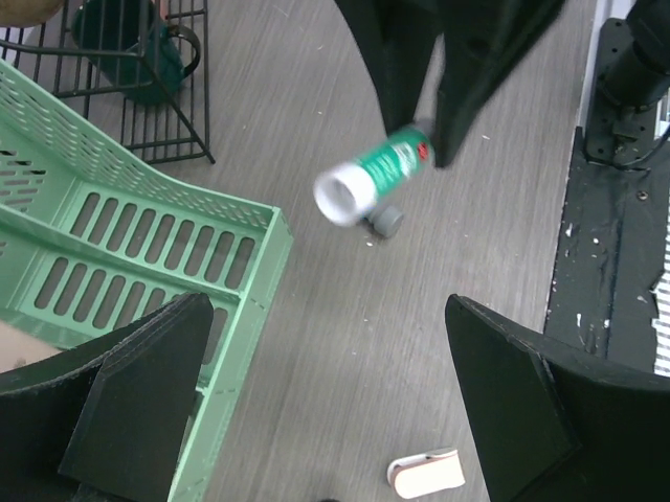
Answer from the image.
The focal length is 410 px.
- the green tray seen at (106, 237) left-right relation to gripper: Left
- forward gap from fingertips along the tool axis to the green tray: 220 millimeters
